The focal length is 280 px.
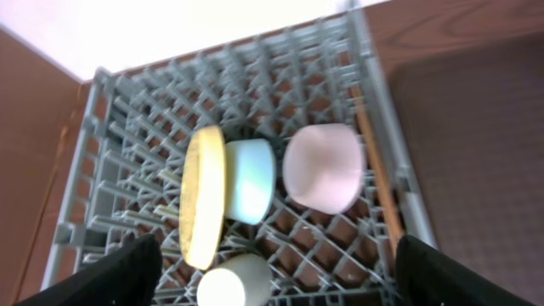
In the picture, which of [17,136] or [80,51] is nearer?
[17,136]

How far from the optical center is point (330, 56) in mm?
477

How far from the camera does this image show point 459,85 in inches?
16.54

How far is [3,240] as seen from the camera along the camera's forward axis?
488 millimetres

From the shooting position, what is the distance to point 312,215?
0.40 m

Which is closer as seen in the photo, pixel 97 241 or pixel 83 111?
pixel 97 241

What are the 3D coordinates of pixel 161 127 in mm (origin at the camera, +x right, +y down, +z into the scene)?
(-216, -51, 530)

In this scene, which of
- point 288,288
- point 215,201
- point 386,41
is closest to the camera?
point 215,201

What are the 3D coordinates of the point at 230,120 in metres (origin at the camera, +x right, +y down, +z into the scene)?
(-0.077, -0.059, 0.490)

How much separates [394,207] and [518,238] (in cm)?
14.3

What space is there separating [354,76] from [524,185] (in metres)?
0.27

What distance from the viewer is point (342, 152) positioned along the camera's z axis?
1.034 feet

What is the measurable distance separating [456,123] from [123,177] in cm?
56.7

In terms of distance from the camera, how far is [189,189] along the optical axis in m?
0.36

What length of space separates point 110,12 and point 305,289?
59.1cm

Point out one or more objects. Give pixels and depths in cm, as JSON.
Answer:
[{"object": "yellow plate", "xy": [202, 195], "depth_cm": 28.5}, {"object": "chopsticks", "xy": [376, 171], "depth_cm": 38.9}, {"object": "white bowl", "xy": [323, 167], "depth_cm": 31.2}, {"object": "light-blue bowl", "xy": [251, 180], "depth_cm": 32.8}]

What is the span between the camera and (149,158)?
47.4 centimetres

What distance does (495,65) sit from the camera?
1.365 ft
